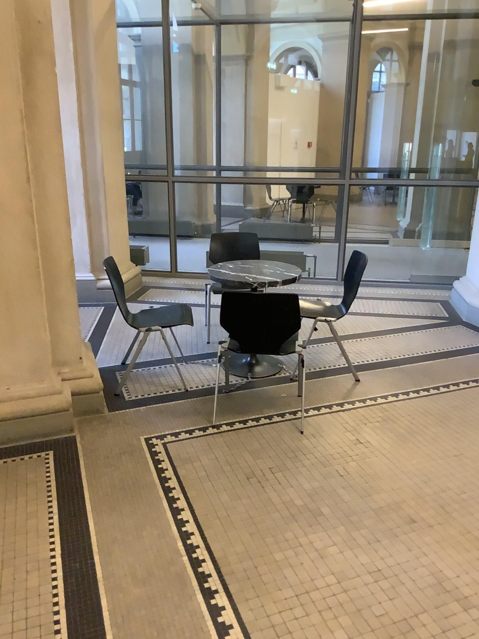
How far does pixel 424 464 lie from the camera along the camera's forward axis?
8.69 ft

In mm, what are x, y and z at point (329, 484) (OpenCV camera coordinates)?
(429, 810, 2500)

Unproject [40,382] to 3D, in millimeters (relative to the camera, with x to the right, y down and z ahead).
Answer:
(-1084, 379, 2891)

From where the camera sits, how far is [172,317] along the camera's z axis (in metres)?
3.88

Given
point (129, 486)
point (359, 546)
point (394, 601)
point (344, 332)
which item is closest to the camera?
point (394, 601)

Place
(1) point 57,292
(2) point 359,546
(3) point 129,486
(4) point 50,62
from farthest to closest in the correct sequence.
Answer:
(1) point 57,292 > (4) point 50,62 > (3) point 129,486 > (2) point 359,546

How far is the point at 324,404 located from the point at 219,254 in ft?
5.35

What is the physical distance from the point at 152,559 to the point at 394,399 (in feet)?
6.21

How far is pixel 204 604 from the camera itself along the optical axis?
1.85 meters

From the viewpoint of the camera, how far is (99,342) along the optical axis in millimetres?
4273

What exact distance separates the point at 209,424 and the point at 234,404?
0.29m

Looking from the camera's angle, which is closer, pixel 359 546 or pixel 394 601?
pixel 394 601

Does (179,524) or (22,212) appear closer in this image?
(179,524)

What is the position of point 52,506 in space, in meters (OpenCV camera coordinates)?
(-0.82, 0.85, 2.33)

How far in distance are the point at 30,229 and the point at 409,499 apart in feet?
7.33

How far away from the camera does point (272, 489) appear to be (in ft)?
8.07

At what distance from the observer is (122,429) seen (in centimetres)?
295

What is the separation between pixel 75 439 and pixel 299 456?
47.2 inches

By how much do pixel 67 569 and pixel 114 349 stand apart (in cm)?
227

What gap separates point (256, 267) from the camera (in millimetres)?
3680

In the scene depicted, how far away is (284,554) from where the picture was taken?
2066 mm

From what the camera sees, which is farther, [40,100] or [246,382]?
[246,382]

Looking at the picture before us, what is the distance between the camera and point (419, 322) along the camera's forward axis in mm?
4750
